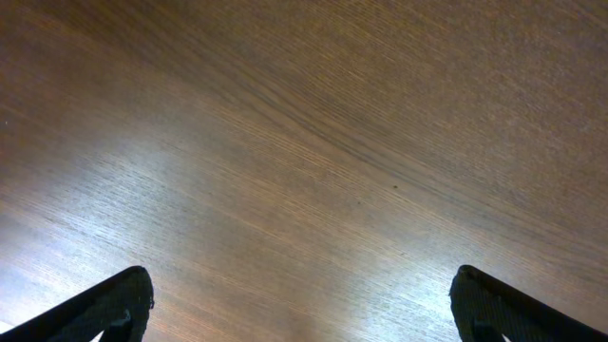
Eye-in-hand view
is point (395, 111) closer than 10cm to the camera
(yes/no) No
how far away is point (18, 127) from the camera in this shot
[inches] 11.2in
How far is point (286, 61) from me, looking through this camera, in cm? 24.6cm
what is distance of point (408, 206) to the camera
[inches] 11.0in
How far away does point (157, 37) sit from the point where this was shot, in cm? 24.8cm
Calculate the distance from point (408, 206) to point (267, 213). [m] 0.130m
